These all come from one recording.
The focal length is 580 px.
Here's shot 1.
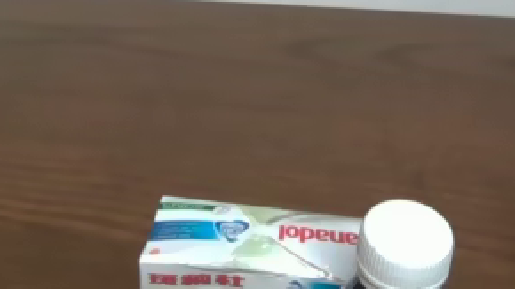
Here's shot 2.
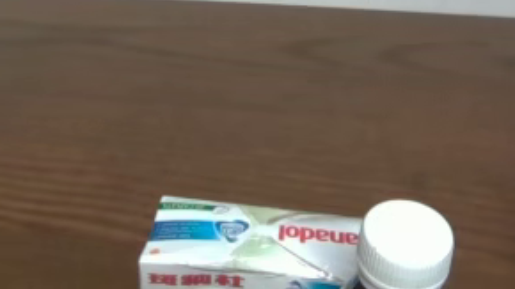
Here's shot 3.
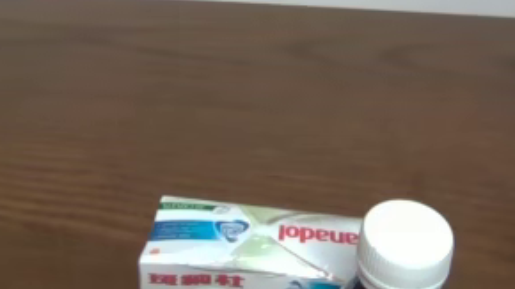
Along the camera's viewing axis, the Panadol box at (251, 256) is 29 cm out.
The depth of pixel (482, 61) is 52 cm.
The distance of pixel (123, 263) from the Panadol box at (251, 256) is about 8 cm.
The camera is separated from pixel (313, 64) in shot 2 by 51 cm.
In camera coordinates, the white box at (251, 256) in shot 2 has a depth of 29 cm.
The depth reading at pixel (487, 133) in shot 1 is 42 cm.
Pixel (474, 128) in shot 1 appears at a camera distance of 43 cm.
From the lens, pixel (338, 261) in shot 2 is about 28 cm away.
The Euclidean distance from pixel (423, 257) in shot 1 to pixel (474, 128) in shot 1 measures 27 cm.
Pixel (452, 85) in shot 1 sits 48 cm from the camera.
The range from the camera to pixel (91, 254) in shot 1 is 33 cm.
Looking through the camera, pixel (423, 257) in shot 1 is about 18 cm away.
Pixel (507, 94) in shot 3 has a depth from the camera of 47 cm.
